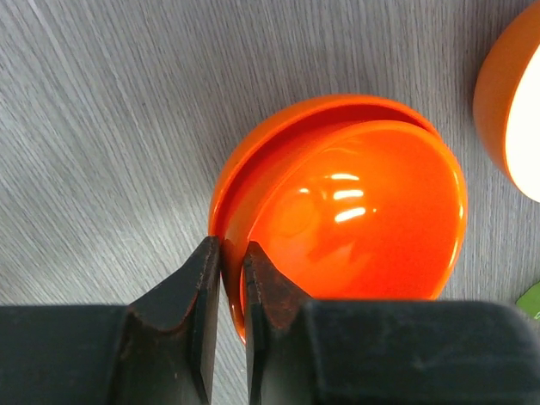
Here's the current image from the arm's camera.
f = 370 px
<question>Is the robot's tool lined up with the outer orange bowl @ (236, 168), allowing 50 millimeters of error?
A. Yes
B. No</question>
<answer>A</answer>
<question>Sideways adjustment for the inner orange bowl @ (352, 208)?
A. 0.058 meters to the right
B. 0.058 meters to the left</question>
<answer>A</answer>
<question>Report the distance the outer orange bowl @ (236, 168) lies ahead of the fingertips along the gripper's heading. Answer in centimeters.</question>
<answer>1.2 centimeters.</answer>
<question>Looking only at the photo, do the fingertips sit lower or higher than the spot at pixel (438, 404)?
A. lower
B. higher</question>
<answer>B</answer>
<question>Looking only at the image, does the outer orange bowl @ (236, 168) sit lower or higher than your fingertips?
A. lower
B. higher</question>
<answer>B</answer>
